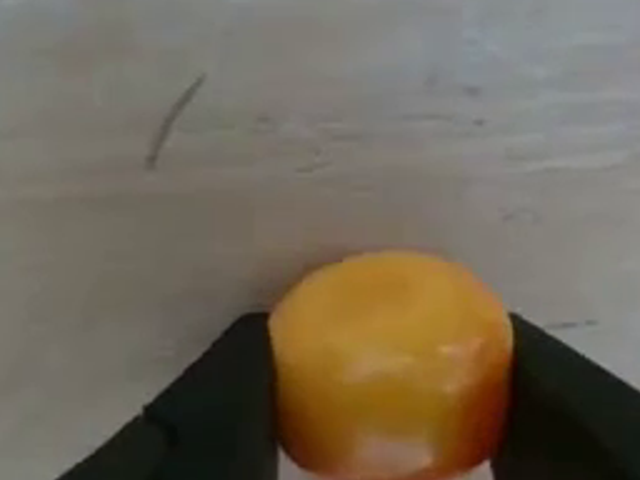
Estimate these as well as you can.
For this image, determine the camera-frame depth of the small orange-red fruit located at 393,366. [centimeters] 9.1
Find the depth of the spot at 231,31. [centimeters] 9.9
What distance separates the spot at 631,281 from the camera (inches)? 4.9
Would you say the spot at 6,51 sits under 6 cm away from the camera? nope
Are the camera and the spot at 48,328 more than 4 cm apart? yep
